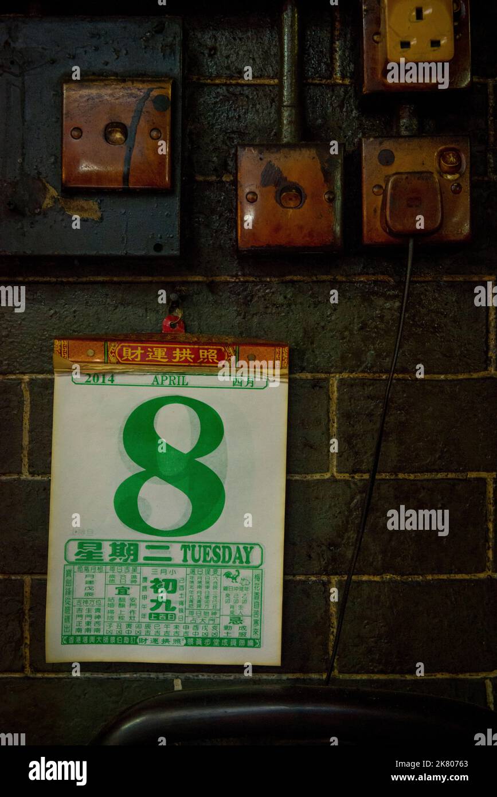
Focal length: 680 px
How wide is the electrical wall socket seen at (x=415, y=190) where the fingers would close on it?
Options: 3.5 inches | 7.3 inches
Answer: 3.5 inches
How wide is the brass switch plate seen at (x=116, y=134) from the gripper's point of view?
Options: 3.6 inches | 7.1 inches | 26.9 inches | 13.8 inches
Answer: 3.6 inches
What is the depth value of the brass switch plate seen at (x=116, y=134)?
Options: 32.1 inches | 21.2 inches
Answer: 21.2 inches
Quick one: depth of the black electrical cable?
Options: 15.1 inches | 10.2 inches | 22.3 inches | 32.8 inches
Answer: 22.3 inches
